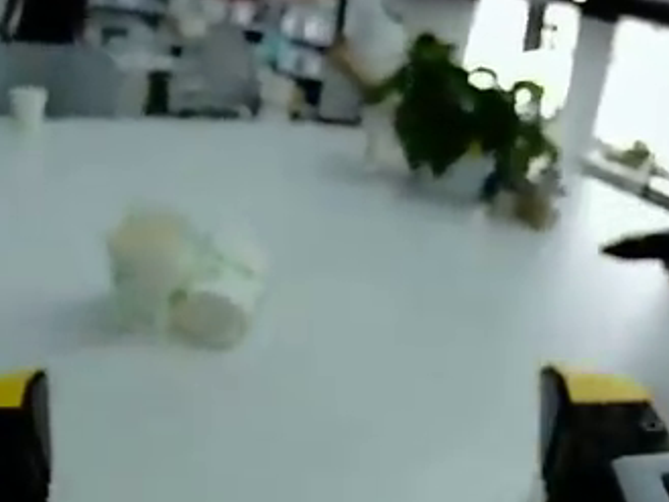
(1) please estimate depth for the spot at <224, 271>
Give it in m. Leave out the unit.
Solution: 0.317
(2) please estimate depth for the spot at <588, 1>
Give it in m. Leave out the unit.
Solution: 4.223
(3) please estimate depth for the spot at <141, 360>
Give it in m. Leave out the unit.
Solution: 0.284
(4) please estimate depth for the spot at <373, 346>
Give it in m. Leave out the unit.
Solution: 0.371
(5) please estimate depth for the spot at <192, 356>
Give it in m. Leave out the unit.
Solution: 0.305
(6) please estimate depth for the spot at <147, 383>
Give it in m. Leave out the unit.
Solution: 0.267
